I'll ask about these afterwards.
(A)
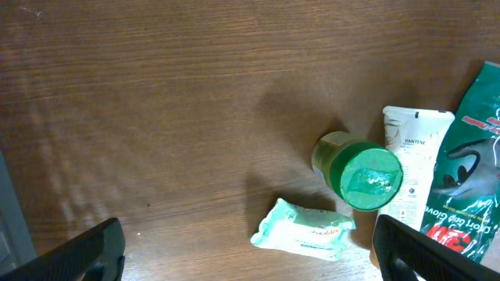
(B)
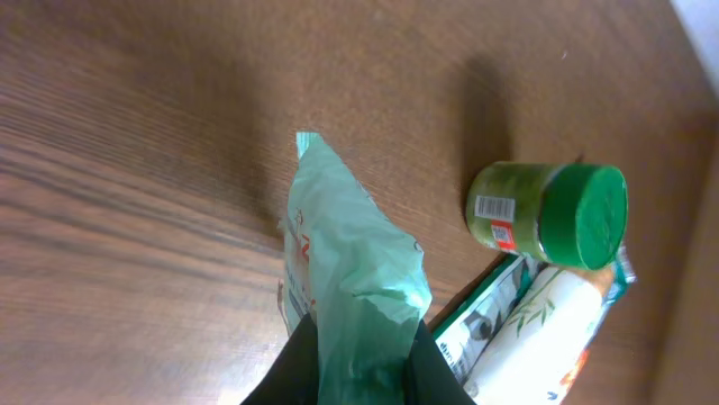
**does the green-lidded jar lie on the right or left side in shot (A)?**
right

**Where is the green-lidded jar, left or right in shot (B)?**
right

